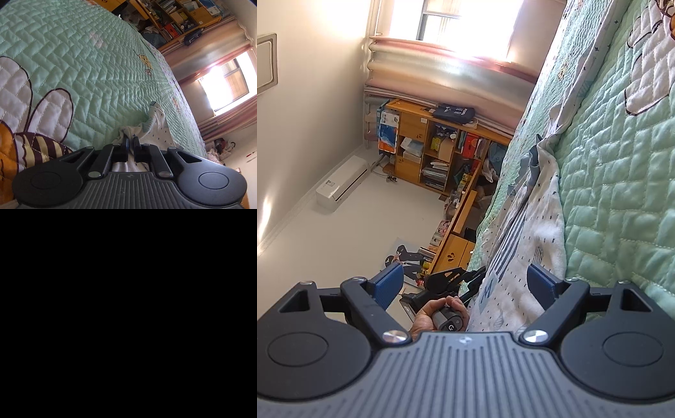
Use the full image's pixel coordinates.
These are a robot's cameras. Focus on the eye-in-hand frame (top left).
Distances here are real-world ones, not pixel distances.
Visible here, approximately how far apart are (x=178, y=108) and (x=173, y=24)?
184.0 centimetres

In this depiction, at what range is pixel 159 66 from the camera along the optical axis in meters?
0.710

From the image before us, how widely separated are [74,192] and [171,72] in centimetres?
143.5

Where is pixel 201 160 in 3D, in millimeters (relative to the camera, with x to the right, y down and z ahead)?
(50, 34, 67)

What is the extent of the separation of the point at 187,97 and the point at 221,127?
100.3 centimetres

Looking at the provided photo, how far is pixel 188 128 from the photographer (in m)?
0.659

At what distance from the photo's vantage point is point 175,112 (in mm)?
480

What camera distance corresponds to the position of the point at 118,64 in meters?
0.249

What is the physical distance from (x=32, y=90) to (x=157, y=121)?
0.655ft

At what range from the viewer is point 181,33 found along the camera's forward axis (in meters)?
1.603

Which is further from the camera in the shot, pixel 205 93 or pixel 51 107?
pixel 205 93

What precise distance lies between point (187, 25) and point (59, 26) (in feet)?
7.504

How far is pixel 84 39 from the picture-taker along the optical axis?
7.02 inches

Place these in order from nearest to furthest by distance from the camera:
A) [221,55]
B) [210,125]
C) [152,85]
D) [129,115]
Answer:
[129,115] < [152,85] < [221,55] < [210,125]

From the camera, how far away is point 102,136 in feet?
0.436

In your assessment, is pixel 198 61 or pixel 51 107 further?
pixel 198 61

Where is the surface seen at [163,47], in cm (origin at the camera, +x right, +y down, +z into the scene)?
(59.0, -111.5, 183.6)

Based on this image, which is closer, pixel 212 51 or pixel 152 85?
pixel 152 85

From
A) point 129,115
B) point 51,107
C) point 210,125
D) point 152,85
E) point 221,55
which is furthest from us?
point 210,125

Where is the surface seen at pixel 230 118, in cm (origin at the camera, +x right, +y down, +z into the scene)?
(207.7, 15.6, 181.8)

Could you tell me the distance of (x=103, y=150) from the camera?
0.288ft

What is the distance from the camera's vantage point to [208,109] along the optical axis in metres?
2.103

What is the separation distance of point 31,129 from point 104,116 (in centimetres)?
9.2
